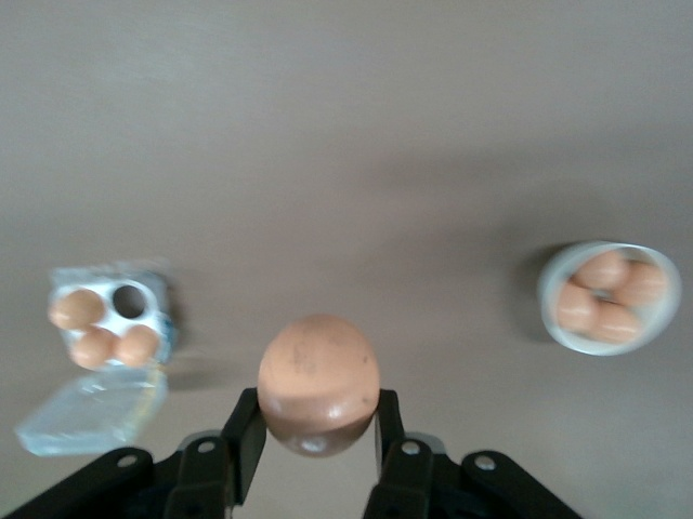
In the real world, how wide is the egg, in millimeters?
43 millimeters
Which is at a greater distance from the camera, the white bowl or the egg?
the white bowl
